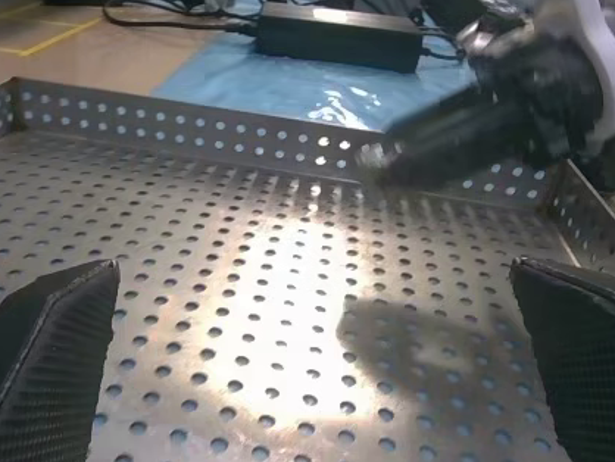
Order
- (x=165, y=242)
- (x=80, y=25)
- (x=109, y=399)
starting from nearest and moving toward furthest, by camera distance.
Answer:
(x=109, y=399)
(x=165, y=242)
(x=80, y=25)

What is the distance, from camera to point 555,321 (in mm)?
93

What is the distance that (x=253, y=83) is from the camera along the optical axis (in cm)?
57.7

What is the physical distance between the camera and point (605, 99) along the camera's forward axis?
27.4 cm

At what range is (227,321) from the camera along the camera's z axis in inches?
10.14

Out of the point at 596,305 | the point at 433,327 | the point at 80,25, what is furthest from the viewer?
the point at 80,25

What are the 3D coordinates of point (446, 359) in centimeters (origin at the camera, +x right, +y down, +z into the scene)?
(5.8, 5.4, 24.8)

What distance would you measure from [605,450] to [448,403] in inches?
5.93

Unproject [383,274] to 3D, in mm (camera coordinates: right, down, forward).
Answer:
(39, 23, 307)

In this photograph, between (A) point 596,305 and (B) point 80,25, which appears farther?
(B) point 80,25

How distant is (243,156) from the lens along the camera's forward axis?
40.7cm

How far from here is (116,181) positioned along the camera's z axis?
36.2 centimetres

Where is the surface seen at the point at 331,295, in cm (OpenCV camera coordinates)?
(1.1, 3.1, 28.5)

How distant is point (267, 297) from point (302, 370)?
5.1 centimetres

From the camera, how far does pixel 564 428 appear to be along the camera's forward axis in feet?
0.293

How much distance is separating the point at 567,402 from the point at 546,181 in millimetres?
337

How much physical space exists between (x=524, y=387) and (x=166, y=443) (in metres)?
0.141

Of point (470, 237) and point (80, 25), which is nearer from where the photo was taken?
point (470, 237)

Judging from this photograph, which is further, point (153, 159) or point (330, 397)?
point (153, 159)

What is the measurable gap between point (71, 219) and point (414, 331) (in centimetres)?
19.4

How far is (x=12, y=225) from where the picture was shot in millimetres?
299

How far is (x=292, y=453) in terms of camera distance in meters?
0.199

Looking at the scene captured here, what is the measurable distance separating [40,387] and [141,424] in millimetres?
146
